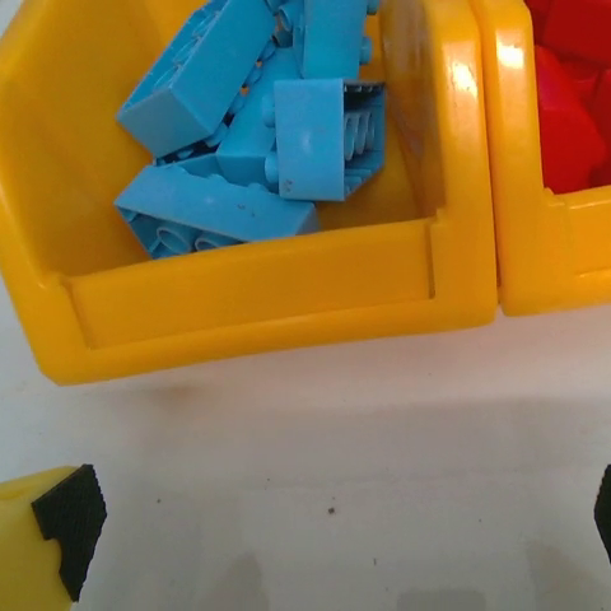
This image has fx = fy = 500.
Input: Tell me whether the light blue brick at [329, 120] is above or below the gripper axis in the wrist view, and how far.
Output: 5.9 cm up
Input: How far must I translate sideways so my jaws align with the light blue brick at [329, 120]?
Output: 0.4 cm to the left
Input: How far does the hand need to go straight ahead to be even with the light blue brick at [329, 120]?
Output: Around 6.8 cm
